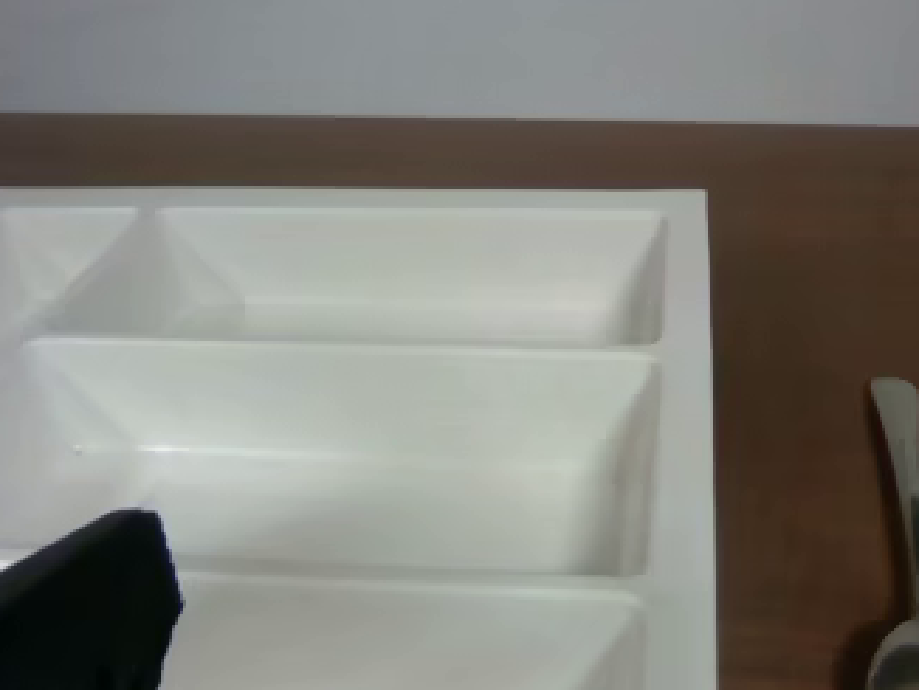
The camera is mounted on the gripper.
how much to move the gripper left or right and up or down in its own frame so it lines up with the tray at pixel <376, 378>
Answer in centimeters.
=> left: 8.2 / down: 12.0
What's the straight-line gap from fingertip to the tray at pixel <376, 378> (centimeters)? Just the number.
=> 25.4
